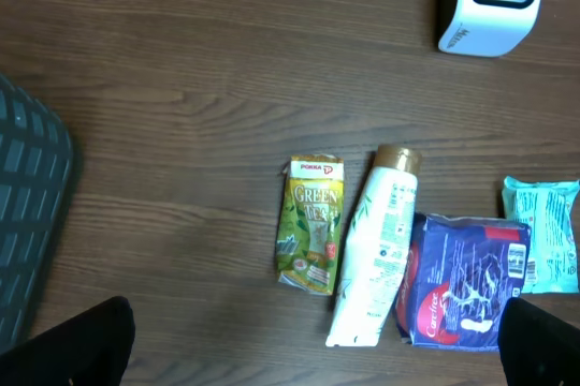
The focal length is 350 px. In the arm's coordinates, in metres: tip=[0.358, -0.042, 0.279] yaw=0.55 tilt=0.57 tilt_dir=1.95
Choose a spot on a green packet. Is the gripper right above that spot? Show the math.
Green packet: pixel (307, 240)
Spot straight below the gripper: (280, 254)
Offset right in the image ≈ 0.026 m
Offset up in the image ≈ 0.013 m
Image right, in the arm's axes = (cos(yaw), sin(yaw)) = (cos(0.55), sin(0.55)) = (0.853, 0.523)
Image up, in the arm's axes = (-sin(yaw), cos(yaw)) = (-0.523, 0.853)
Move = offset right * image right + offset up * image up = 0.026 * (0.853, 0.523) + 0.013 * (-0.523, 0.853) = (0.015, 0.025) m
New position = tip + move = (0.358, -0.042) + (0.015, 0.025) = (0.373, -0.017) m
Length of the move = sqrt(0.015^2 + 0.025^2) = 0.029 m
Lined up (within 0.02 m)? 0.029 >= 0.02, so no
